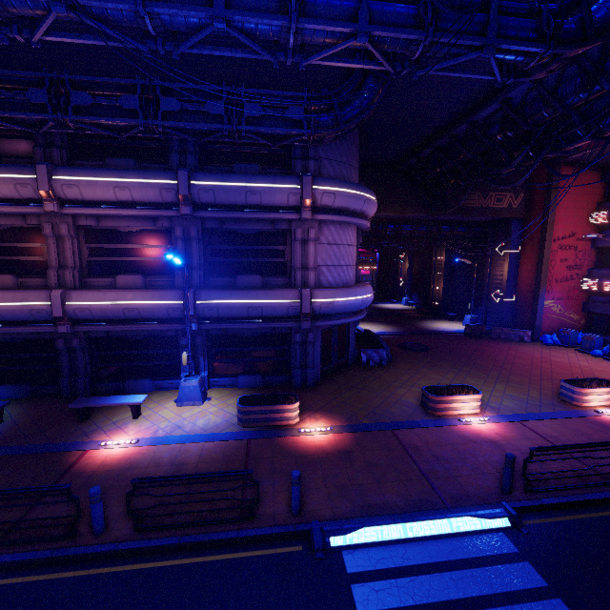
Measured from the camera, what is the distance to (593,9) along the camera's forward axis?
6.16 meters

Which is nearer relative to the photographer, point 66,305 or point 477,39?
point 477,39

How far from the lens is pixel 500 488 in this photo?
8.10 m

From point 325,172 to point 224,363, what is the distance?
390 inches

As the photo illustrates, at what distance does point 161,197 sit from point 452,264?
97.2 feet

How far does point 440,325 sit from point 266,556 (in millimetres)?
25969

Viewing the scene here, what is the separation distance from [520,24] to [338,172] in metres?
8.43

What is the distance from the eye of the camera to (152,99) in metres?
9.48

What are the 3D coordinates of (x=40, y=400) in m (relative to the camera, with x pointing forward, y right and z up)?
(12.89, -11.18, -4.05)

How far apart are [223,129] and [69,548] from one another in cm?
1158

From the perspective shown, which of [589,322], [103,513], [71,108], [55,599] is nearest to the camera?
[55,599]

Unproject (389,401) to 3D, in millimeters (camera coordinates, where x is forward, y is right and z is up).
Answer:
(13023, 3602, -4131)

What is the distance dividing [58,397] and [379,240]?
78.8 ft

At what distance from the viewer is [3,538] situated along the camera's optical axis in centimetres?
658

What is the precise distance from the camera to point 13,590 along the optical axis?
5.72 meters

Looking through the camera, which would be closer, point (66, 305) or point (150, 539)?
point (150, 539)

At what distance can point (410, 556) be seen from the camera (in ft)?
21.1

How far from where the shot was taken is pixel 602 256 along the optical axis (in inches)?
877

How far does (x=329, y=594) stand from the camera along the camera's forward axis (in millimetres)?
5691

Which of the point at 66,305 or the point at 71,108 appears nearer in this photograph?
the point at 71,108

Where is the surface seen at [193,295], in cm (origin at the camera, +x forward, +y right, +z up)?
(1242, -456, 37)

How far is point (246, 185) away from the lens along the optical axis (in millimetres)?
12172

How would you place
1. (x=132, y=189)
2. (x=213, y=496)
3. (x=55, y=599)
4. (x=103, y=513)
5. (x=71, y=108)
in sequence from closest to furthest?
(x=55, y=599), (x=103, y=513), (x=213, y=496), (x=71, y=108), (x=132, y=189)
